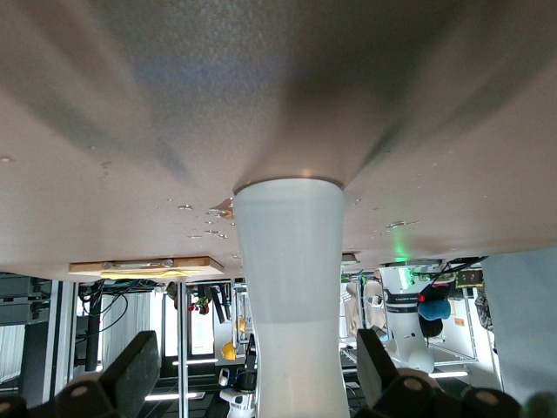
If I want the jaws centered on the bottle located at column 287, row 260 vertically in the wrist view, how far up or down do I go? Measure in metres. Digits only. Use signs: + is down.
-0.030
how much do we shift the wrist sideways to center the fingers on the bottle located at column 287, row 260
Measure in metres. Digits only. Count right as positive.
0.015
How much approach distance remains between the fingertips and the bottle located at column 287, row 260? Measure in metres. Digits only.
0.023
